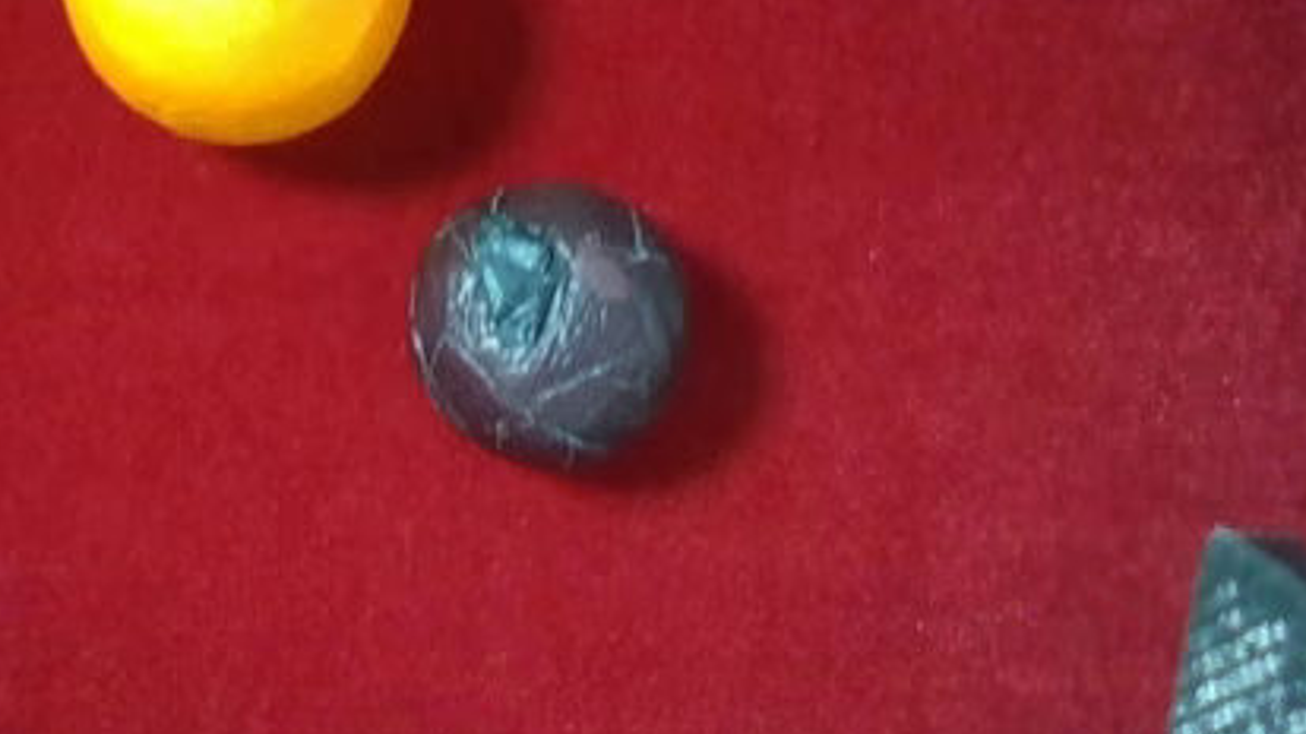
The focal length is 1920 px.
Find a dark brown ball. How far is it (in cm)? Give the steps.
Position in the image: (545, 305)
Edges: (547, 185), (547, 463)
Apparent size = 463 − 185 = 278 px
Actual size ≈ 5.6 cm
Depth = focal length × actual size / apparent size = 1920 × 5.6 / 278 = 38.7 cm
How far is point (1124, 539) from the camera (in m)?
0.425
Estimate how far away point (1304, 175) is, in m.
0.440
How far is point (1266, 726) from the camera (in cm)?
10.4
